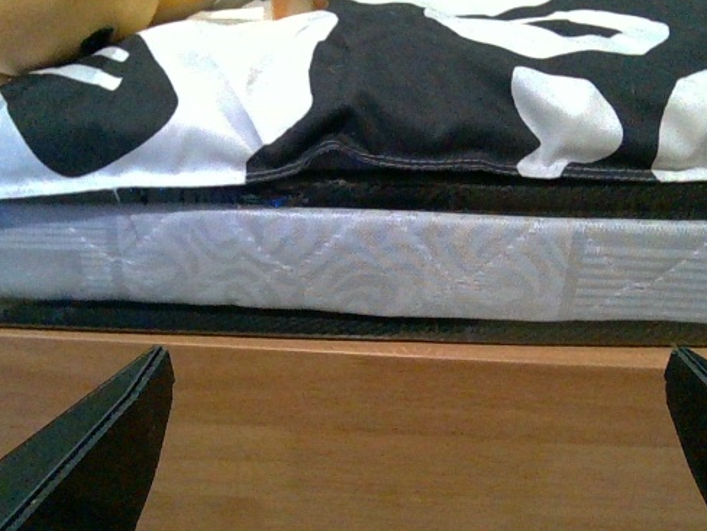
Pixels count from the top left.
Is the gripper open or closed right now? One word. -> Open
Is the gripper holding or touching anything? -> No, there's nothing between the fingers.
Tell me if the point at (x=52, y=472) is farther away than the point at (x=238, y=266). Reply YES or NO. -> NO
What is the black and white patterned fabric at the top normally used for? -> Covering a bed
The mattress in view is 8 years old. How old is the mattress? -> 8 years
